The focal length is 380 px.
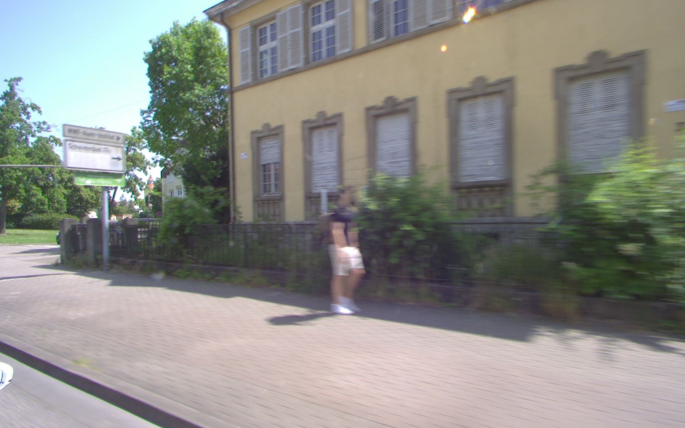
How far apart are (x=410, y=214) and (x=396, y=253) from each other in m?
0.68

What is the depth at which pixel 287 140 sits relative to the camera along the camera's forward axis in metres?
12.7

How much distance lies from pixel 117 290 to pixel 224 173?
50.6ft

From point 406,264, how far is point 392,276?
61 centimetres

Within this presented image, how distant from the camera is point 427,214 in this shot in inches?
243

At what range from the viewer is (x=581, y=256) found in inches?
202

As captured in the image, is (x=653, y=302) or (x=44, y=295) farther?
(x=44, y=295)

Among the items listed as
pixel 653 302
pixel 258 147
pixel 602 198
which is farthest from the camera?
pixel 258 147

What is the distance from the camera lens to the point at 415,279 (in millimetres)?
6334

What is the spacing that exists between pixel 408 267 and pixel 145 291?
5.27m

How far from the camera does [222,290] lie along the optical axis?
7591mm

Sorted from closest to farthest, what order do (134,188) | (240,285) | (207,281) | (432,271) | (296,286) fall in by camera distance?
1. (432,271)
2. (296,286)
3. (240,285)
4. (207,281)
5. (134,188)

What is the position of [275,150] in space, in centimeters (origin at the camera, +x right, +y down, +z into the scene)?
(-235, -213, 1331)

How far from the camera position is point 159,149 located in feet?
79.7

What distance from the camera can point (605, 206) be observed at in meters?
5.32

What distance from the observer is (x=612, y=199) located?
5.02m

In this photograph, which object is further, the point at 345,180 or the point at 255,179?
the point at 255,179

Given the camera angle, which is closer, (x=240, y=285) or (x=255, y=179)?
(x=240, y=285)

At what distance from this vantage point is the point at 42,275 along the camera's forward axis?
10058 mm

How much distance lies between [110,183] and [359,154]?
23.3 feet

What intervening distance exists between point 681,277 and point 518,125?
15.7ft

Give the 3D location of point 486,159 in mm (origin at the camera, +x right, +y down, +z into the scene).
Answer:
(3501, -1270, 9226)

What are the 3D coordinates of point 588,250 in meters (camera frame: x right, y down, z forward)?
(3.34, 0.48, 5.09)
